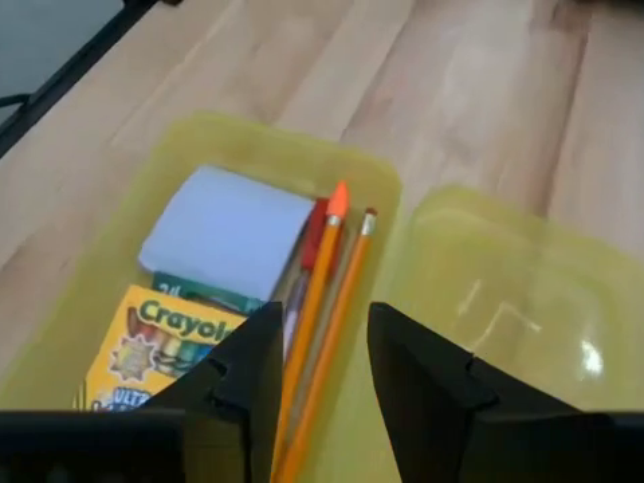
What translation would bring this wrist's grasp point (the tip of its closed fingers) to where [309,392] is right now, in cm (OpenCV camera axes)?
(-0.9, 5.4, 10.0)

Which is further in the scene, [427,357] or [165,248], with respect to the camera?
[165,248]

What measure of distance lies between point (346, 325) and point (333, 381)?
0.100ft

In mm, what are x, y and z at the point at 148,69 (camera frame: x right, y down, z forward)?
(-132, -130, 316)

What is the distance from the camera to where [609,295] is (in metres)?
0.258

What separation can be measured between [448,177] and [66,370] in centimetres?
24.6

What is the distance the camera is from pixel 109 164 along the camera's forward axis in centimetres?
27.1

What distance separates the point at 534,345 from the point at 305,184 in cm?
16.2

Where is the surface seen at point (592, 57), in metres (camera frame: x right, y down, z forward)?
(0.209, -0.143, 0.350)

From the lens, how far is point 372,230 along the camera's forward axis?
254 millimetres

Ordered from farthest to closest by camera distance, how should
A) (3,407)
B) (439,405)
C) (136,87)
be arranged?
(136,87), (3,407), (439,405)

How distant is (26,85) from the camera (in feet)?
0.988

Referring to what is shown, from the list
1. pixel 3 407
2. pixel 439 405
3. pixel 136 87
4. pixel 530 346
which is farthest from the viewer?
pixel 136 87

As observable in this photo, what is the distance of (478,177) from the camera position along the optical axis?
0.287 m

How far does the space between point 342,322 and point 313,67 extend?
20.0 cm

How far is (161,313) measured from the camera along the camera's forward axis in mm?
196

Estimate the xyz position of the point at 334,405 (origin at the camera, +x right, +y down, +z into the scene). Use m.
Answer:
(0.006, 0.081, 0.212)

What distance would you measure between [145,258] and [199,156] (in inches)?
3.20

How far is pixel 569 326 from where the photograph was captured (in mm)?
251

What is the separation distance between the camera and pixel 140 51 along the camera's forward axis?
12.76 inches

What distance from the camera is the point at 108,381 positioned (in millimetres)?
182

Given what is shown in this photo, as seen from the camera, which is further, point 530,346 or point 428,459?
point 530,346

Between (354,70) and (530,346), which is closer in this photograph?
(530,346)

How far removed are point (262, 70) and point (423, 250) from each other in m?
0.181

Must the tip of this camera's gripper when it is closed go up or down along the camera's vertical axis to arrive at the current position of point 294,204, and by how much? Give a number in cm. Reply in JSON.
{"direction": "up", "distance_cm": 4.1}

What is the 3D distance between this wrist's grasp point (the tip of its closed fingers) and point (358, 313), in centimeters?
13.0

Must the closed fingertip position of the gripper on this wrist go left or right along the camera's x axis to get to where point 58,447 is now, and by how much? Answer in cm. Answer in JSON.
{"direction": "left", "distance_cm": 2.3}
